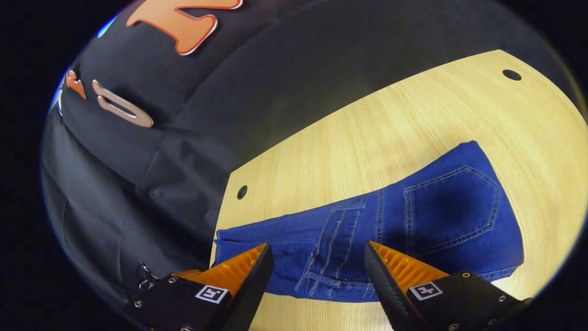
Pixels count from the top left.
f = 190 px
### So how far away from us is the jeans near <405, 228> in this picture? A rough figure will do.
about 17 cm

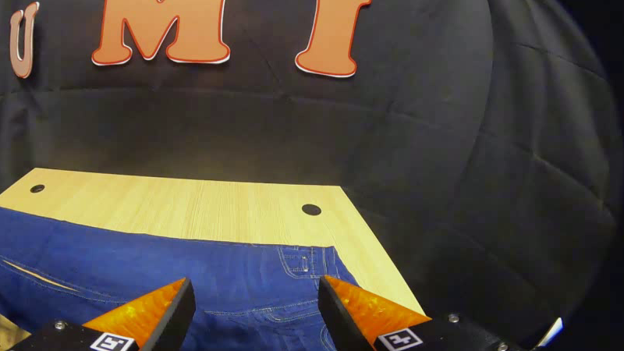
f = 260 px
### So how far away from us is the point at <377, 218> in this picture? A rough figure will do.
about 85 cm

